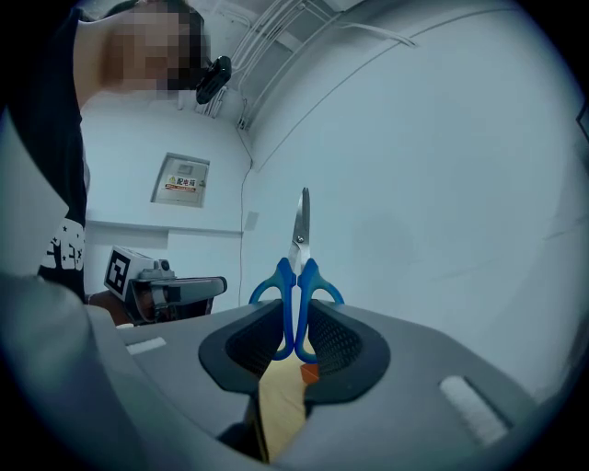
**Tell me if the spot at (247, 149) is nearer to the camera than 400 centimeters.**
yes

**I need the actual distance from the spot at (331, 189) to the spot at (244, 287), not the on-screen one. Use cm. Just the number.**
110.8

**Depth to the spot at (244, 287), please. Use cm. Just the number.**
119.6

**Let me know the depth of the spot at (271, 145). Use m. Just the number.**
1.209

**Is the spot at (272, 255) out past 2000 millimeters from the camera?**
no

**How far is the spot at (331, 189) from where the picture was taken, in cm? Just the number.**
68.7

